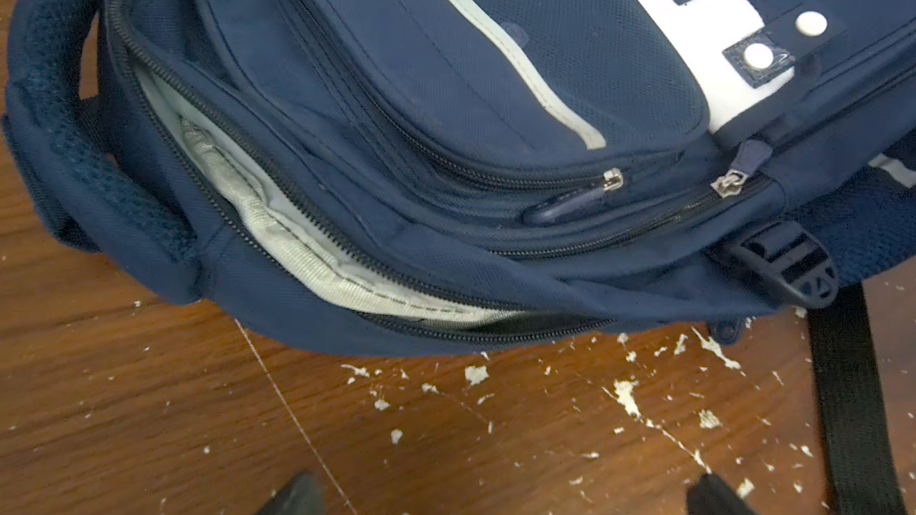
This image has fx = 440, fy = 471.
(1) Suppose the black buckle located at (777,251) gets bumped rightward in the photo. Does that move it toward the centre?
Solution: no
(2) Is the black buckle neither right of the centre nor in the exact middle of the photo?
Solution: no
